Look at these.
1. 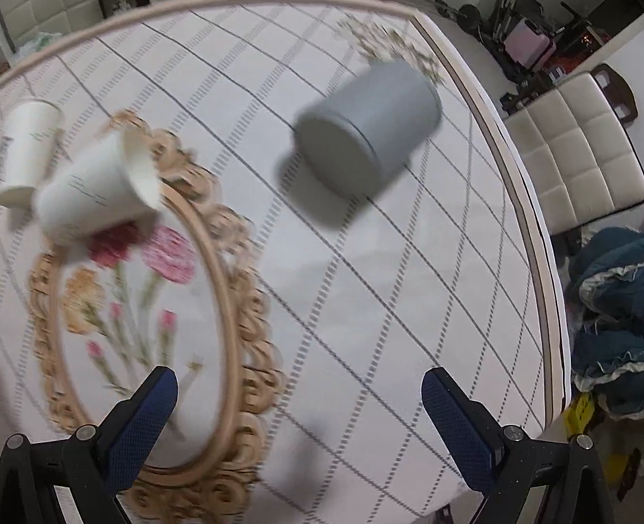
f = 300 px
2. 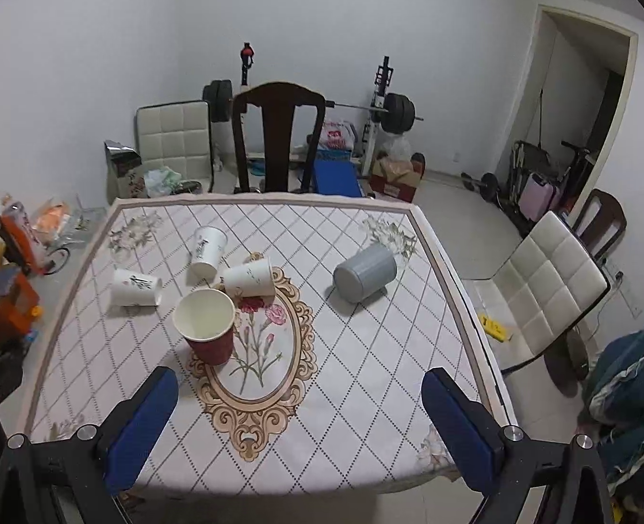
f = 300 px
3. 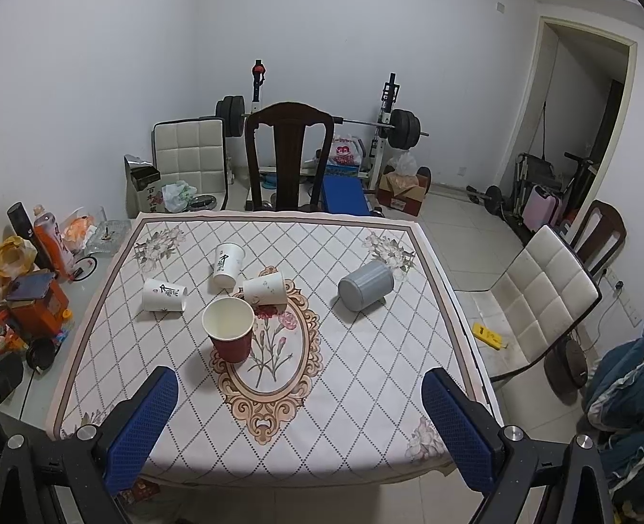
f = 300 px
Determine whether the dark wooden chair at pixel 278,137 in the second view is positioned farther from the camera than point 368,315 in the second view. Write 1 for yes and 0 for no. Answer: 1
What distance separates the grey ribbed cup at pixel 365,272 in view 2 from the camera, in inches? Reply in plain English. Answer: It's 20.3 inches away.
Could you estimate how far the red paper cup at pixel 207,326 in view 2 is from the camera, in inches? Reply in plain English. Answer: It's about 14.5 inches away.
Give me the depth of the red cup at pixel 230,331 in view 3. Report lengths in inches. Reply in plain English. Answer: Its depth is about 17.8 inches.
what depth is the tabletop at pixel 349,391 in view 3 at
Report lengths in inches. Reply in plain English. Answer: 19.3 inches from the camera.
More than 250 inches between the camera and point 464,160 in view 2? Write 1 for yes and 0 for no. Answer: 0
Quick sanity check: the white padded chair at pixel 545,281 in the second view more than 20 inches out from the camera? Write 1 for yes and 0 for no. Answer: 1
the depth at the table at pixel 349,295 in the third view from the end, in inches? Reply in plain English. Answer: Looks like 8.7 inches.
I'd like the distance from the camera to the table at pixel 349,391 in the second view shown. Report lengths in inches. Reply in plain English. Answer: Maybe 16.8 inches.
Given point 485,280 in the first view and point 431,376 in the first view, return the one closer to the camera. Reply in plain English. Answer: Point 431,376 in the first view is nearer the lens.
